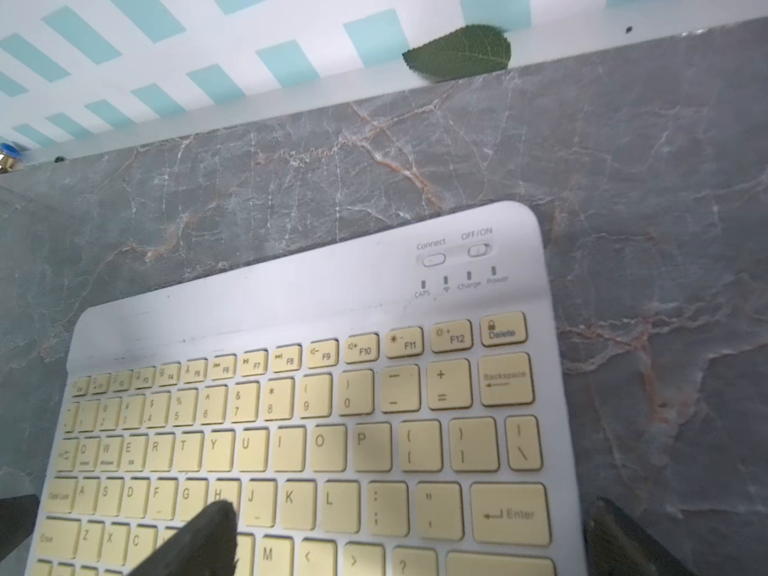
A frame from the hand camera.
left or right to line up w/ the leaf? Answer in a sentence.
Compared with the jaws, the leaf is off to the right.

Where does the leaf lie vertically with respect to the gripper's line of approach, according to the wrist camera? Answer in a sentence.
To line the gripper up with the leaf in its own frame, it must move 4.6 inches up.

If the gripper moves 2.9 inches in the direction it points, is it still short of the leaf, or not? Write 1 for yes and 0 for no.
1

